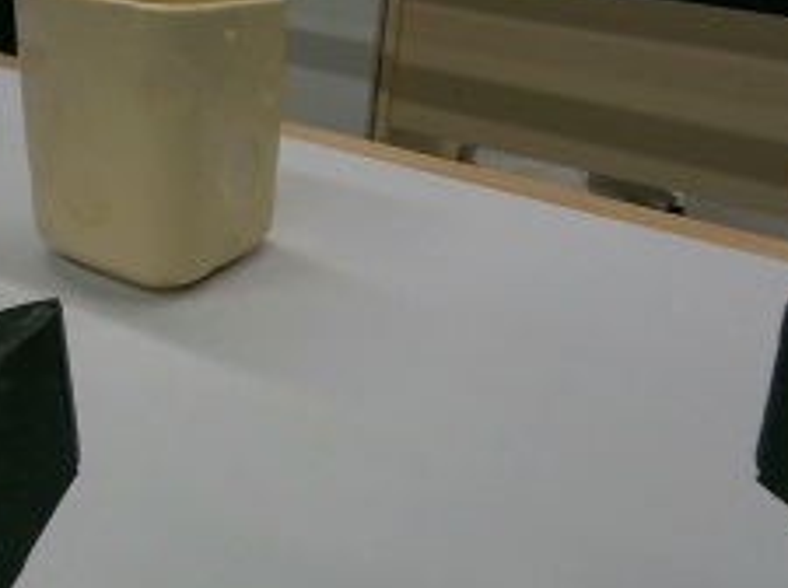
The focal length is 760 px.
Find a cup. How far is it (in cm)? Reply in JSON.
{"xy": [152, 47], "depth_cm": 24.8}
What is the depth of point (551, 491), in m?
0.219
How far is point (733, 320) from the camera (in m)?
0.325
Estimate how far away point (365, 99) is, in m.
1.573
